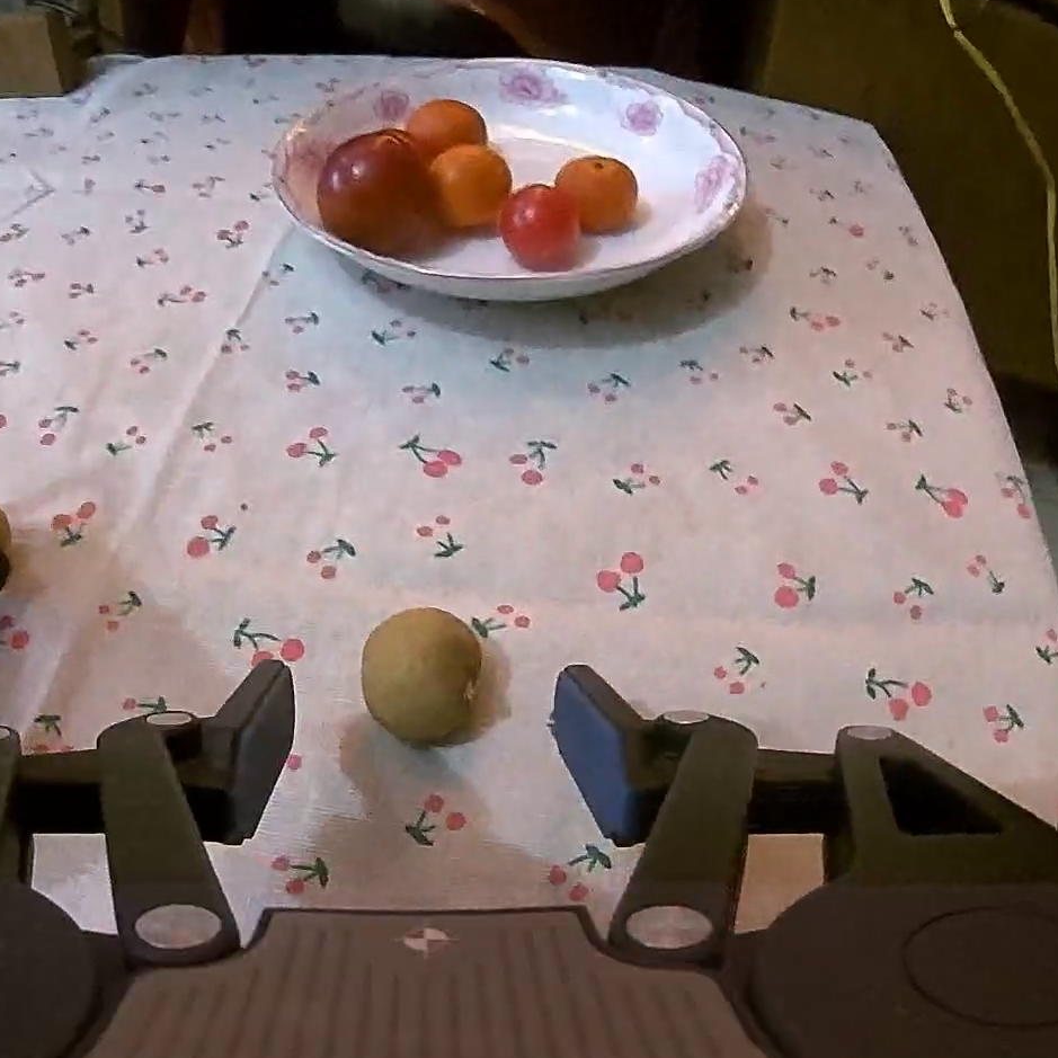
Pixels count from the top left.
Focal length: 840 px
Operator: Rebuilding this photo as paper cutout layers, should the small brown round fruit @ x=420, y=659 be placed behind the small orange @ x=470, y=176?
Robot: no
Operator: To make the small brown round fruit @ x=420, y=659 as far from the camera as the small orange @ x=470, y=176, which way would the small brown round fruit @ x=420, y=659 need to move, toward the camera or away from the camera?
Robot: away from the camera
